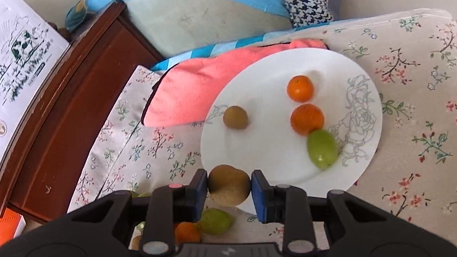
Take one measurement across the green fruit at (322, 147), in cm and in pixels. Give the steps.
Actual size ≈ 2.7 cm
Opposite edges: (309, 157), (334, 139)
Apparent size = √((334 - 309)² + (157 - 139)²) = 31 px
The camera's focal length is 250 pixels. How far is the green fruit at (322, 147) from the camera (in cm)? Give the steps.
Distance from the camera = focal length × actual size / apparent size = 250 × 2.7 / 31 = 21.8 cm
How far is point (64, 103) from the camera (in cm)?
38.6
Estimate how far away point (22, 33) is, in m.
0.340
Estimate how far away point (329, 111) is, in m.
0.245
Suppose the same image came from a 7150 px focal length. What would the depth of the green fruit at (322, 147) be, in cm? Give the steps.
Distance from the camera = focal length × actual size / apparent size = 7150 × 2.7 / 31 = 622.7 cm
